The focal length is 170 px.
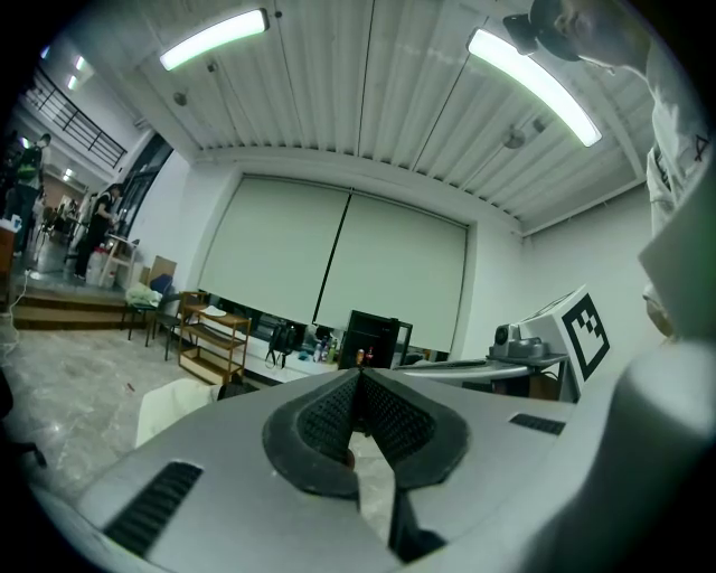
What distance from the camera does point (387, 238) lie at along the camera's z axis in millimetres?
2040

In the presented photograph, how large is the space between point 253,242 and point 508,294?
3.439 m

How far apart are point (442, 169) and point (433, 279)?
1381 millimetres

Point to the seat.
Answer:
(168, 404)

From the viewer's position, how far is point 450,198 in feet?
6.229

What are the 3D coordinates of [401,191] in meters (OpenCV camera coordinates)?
(0.522, -1.170, 1.961)

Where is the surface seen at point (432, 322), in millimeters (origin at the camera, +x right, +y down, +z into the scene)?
(879, 470, 1934)

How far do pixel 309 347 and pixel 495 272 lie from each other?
253.6cm

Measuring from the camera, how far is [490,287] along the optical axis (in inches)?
72.92

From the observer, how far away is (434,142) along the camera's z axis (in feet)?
4.593

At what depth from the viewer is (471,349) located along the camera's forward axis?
1.727 meters

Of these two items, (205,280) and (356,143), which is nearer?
(356,143)

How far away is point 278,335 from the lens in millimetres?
1683

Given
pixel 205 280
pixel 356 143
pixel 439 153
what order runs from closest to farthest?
pixel 439 153
pixel 356 143
pixel 205 280

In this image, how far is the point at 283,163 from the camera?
186.7cm

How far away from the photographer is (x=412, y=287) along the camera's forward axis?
1.976m

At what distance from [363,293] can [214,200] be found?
2.377 metres

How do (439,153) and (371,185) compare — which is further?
(371,185)
